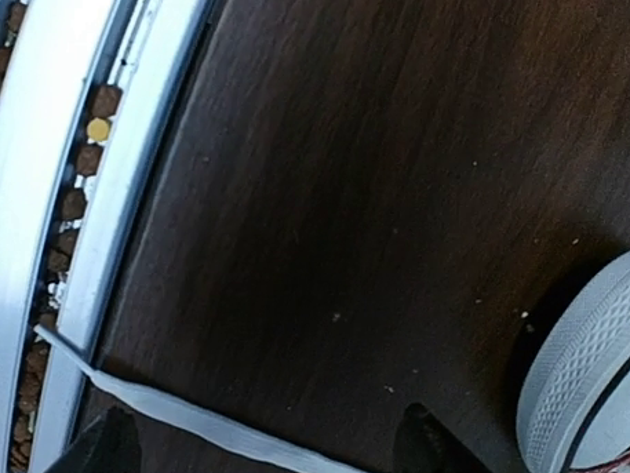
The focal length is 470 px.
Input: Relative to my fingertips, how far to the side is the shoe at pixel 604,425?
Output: I'd say 9.6 centimetres right.
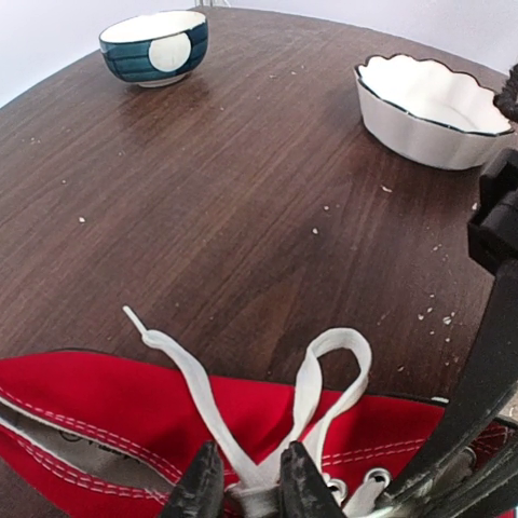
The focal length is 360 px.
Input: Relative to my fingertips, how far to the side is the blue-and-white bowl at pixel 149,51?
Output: I'd say 9.2 centimetres left.
